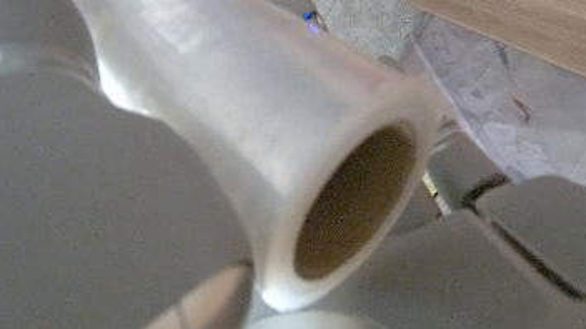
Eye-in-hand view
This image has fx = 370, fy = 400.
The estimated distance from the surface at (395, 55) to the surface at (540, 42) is 39 centimetres.
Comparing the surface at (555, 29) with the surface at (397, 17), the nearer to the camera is the surface at (555, 29).
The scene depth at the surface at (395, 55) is 93 centimetres.
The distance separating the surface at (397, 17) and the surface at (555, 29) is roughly 48 centimetres.
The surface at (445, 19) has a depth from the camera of 80 centimetres.
